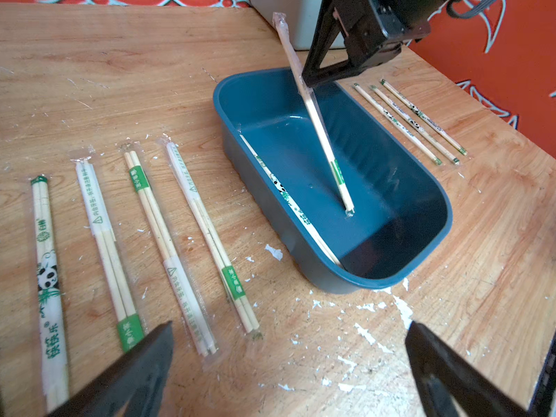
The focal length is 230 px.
How far from the camera would you say point <267, 282> is in inches? Number only.
8.3

Work out how far point <129, 148> is from the camera's viewpoint. Give it in inches. Number only.
9.9

camera to point <21, 399> longer than camera to point <173, 130>?
no

How far is point <381, 48> from where the picture was taken in inches? Number only.
6.2

How far does point <267, 282> sit from point <381, 48> in inches? Number only.
7.6

Find the distance between point <263, 82> and point <21, 399>. Give it in inches. Number only.
12.2

